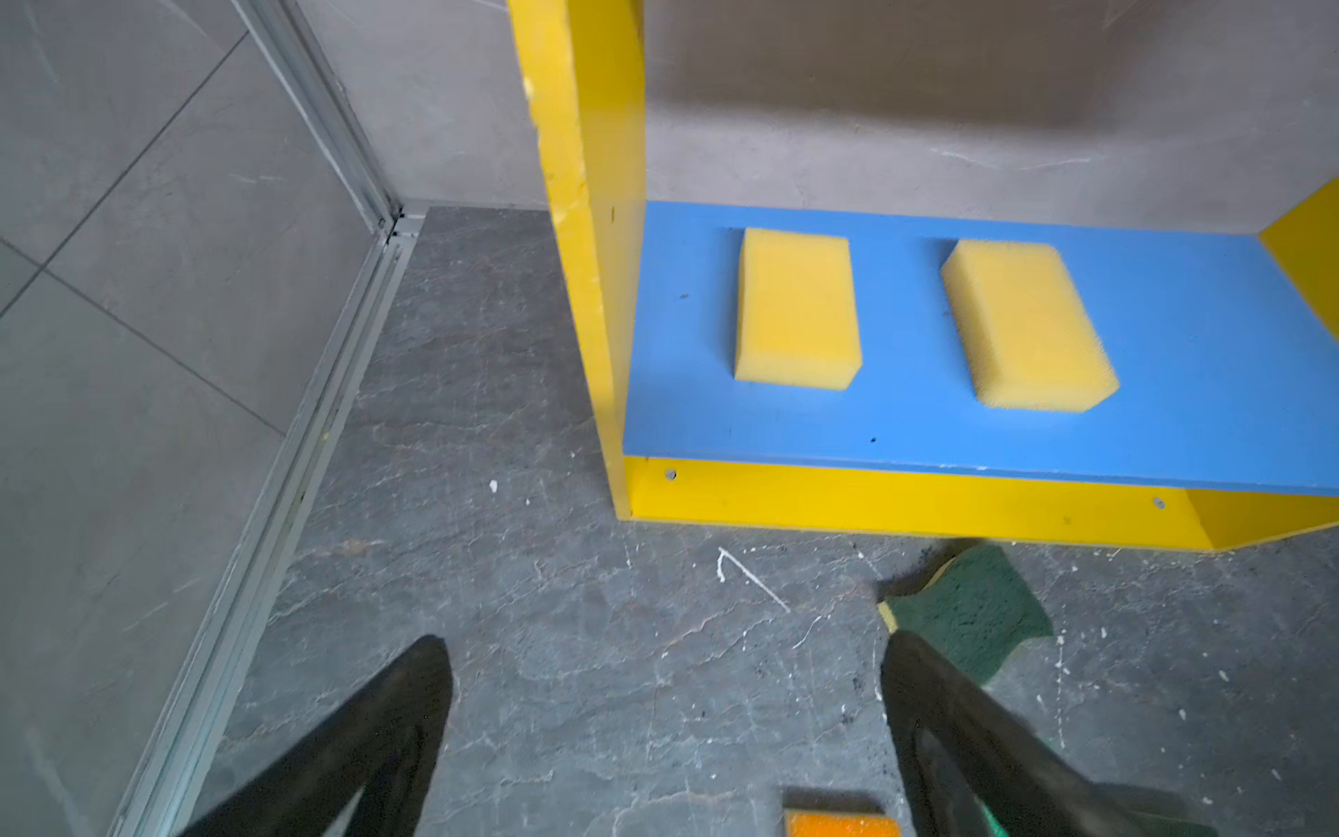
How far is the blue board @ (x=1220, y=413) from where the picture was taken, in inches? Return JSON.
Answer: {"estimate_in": 11.6}
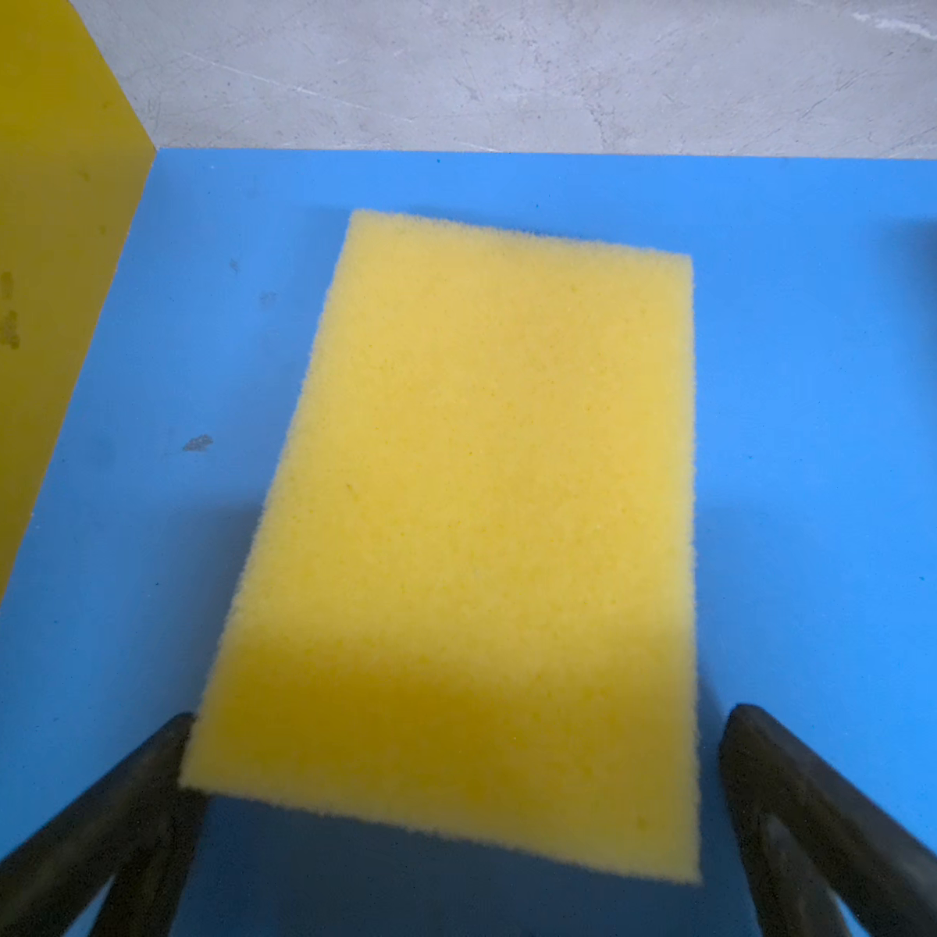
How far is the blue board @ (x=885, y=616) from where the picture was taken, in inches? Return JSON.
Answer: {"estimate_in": 4.2}
